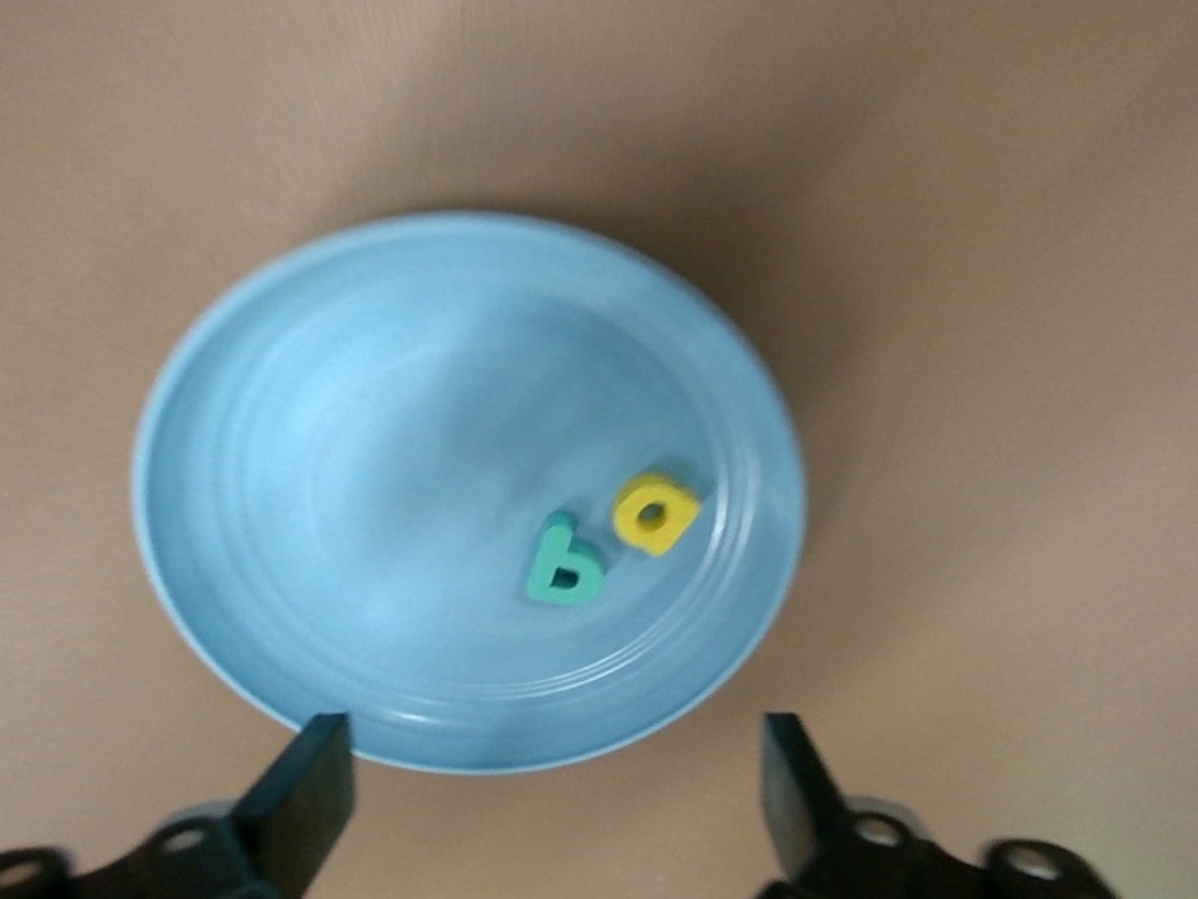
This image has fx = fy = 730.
[request] How wide does the blue plate measure?
[reply] 194 mm
